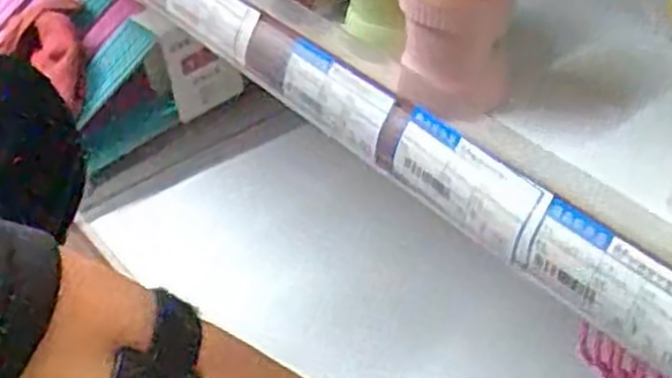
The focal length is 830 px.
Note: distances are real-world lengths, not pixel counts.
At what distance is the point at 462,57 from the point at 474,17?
21mm

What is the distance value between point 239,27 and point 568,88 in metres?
0.20

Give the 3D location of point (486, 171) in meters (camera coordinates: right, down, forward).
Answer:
(0.068, -0.008, 0.371)

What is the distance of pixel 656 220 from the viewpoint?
315mm

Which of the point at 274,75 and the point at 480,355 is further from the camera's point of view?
the point at 480,355

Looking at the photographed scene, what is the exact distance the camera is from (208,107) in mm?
876

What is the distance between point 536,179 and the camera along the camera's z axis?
35.6cm

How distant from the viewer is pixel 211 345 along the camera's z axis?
356 millimetres

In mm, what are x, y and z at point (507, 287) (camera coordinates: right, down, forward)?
(147, 84, 709)

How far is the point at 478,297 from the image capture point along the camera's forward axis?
721 mm

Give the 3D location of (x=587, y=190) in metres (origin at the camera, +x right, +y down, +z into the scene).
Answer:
(0.104, 0.001, 0.338)

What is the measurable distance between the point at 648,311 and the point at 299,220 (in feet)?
1.70

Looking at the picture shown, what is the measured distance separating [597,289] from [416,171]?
108 mm

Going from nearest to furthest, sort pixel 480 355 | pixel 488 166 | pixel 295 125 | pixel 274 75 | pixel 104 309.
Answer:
pixel 104 309, pixel 488 166, pixel 274 75, pixel 480 355, pixel 295 125

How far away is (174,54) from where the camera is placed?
33.53 inches

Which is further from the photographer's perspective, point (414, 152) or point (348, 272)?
point (348, 272)

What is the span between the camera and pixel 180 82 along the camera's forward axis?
0.87 m

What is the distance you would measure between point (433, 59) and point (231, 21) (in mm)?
167

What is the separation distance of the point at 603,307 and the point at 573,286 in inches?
0.58

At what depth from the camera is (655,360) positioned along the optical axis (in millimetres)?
321

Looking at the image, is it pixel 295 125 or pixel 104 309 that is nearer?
pixel 104 309

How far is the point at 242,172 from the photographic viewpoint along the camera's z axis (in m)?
0.84

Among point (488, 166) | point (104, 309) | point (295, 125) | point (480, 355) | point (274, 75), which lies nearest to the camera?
point (104, 309)
